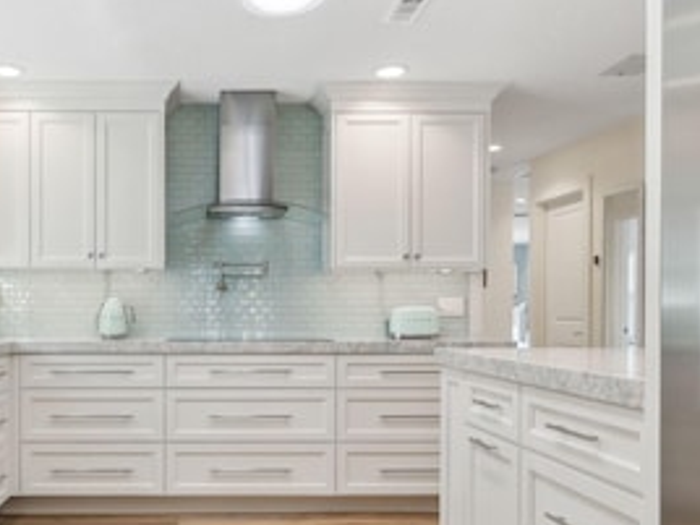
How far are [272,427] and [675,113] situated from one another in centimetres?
281

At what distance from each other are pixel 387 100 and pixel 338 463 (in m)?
2.17

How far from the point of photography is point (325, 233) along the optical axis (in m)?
4.59

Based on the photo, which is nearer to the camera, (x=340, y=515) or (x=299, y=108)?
(x=340, y=515)

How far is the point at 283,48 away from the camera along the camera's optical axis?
148 inches

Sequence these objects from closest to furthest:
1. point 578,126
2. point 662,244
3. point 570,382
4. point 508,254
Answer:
point 662,244
point 570,382
point 578,126
point 508,254

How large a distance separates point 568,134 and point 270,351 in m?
3.49

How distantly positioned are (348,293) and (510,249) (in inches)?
148

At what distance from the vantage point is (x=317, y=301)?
4.61 metres

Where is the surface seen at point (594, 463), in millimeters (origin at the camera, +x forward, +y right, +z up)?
(1716, 535, -467)

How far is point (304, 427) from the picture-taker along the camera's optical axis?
3.84m

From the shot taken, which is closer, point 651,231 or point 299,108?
point 651,231

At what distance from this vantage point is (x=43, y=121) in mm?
3968

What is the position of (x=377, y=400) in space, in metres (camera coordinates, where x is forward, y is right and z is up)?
(3.94, 0.13, -0.78)

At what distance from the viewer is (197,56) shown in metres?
3.77

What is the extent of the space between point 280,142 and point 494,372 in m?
2.84

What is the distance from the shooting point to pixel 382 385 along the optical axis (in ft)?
13.0

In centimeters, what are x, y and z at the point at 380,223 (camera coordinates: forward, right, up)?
(446, 14, 22)

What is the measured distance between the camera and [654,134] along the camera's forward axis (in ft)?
5.06

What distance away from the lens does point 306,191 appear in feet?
15.4

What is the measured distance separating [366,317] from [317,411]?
0.97m

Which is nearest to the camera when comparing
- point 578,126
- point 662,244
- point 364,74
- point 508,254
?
point 662,244
